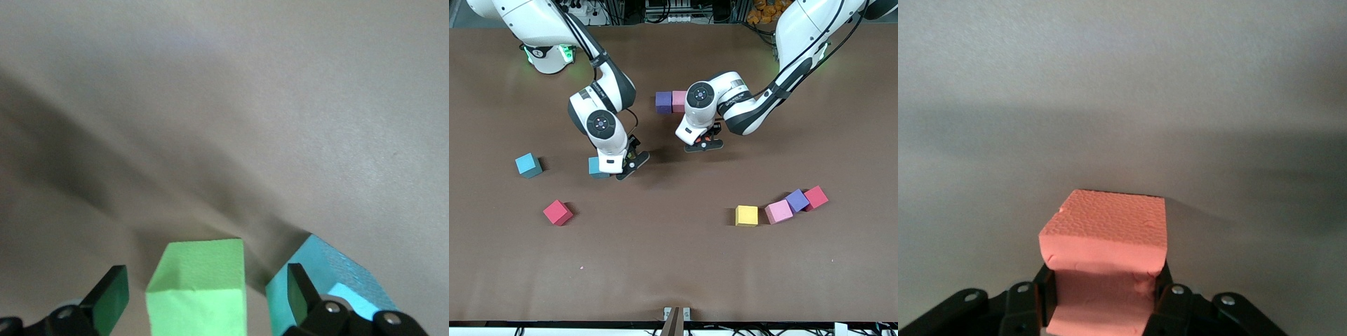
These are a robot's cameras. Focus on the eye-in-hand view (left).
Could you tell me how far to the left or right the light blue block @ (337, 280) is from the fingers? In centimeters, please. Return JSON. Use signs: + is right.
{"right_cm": 7.5}
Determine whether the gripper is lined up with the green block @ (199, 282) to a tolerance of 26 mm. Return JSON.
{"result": true}
